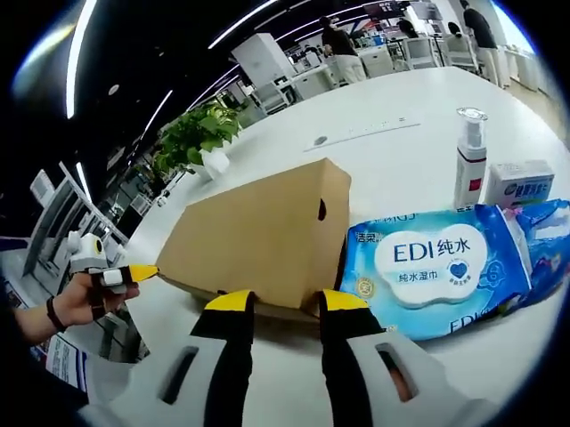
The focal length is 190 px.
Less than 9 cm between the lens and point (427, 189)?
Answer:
no
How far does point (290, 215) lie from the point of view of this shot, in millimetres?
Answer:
Looks like 149 mm.
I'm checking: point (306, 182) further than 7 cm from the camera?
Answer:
yes
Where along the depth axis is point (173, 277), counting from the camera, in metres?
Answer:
Close to 0.192 m.
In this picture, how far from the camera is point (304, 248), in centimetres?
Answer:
I'd say 12.4 cm.
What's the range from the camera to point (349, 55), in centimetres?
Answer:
Roughly 165.6 cm.
